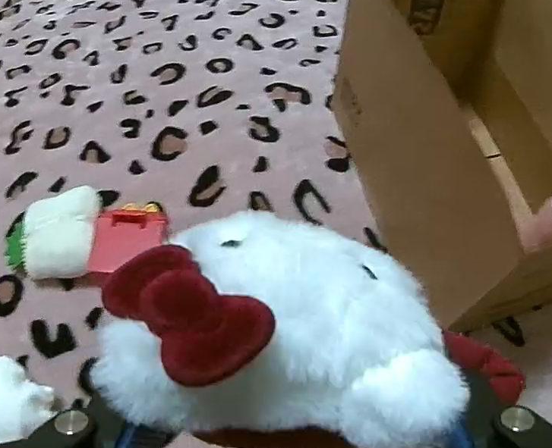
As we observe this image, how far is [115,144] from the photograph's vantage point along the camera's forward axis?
409 mm

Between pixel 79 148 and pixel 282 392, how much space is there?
39.5 centimetres

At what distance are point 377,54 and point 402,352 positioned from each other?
0.24m

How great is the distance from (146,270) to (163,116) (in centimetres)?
37.0

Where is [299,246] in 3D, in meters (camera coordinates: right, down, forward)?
(0.005, 0.005, 0.092)

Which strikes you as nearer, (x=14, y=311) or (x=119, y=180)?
(x=14, y=311)

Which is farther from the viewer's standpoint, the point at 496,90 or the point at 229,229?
the point at 496,90

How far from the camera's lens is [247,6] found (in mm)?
542

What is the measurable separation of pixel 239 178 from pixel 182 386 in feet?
1.02

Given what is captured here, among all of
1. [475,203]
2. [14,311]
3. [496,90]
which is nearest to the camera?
[475,203]

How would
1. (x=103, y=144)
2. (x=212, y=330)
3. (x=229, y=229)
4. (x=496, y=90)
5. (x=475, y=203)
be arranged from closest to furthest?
(x=212, y=330) → (x=229, y=229) → (x=475, y=203) → (x=496, y=90) → (x=103, y=144)

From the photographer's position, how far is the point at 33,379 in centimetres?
29.3

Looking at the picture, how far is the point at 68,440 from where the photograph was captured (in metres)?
0.07

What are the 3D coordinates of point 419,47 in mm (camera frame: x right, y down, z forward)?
(74, -92, 222)

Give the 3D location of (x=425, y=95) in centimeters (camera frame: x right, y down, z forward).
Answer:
(7.9, -6.7, 23.1)

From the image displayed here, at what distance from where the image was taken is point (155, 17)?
1.776 feet

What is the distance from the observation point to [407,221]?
299mm

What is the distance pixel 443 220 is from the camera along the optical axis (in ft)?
0.80

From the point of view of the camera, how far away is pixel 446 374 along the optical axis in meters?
0.08

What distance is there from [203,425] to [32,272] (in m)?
0.30

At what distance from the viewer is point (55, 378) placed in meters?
0.30

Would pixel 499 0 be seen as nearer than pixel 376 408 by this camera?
No

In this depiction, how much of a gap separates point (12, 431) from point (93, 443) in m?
0.24
